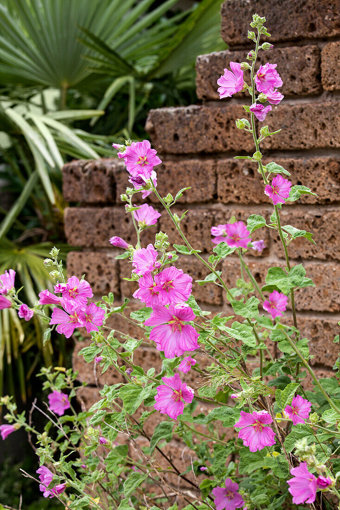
Q1. What size is the brown brick at pixel (285, 60) along its longest edge in millimetres?
A1. approx. 231 millimetres

Q2. which is deeper the brown brick at pixel (285, 60) or the green leaf at pixel (133, 396)
A2. the brown brick

Q3. I need the width of the green leaf at pixel (133, 396). (in millimetres)
A3. approx. 48 millimetres

Q4. What's the pink flower at pixel (172, 330)'s width in millimetres?
A4. approx. 73 millimetres

Q5. Let me know the depth of the pink flower at pixel (172, 330). (in millimetres)
A5. approx. 1019 millimetres

